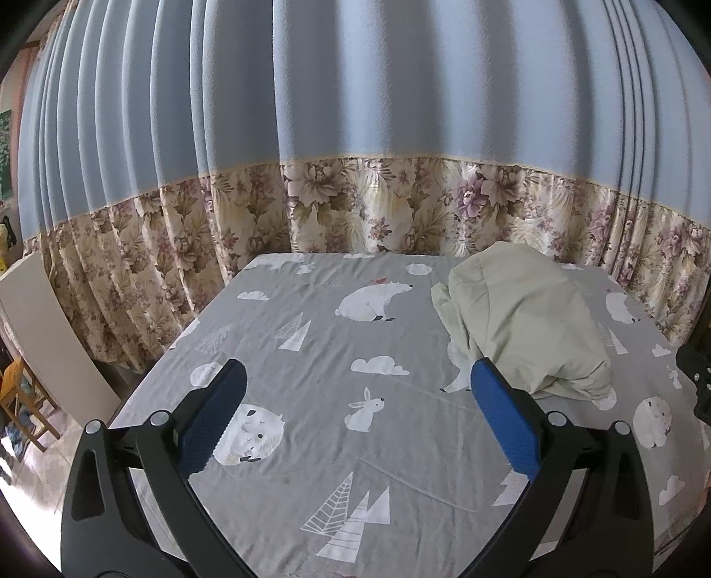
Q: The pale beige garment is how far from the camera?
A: 12.0in
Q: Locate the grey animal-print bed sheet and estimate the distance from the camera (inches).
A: 338,427, 11.4in
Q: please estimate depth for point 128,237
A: 31.4in
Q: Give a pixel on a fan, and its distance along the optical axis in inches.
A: I can't spot any fan.
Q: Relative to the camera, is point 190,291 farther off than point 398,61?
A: yep
